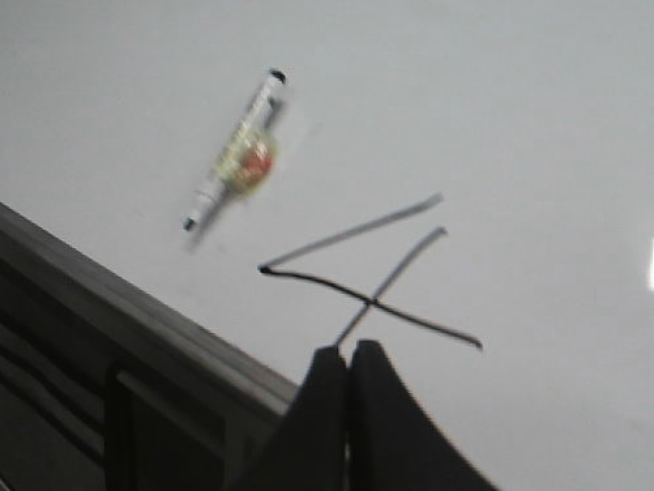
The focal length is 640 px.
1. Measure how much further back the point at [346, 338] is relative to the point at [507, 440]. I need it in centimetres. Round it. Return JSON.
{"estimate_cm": 6}
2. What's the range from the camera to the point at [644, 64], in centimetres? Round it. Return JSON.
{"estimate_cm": 35}
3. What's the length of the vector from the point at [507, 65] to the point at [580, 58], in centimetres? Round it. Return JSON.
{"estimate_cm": 4}
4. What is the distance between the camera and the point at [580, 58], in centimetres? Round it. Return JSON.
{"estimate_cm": 37}
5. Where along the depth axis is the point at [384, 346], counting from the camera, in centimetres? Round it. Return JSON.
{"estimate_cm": 33}
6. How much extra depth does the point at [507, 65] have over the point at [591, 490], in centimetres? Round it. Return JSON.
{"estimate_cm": 12}
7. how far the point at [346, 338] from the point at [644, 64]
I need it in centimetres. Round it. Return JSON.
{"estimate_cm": 22}
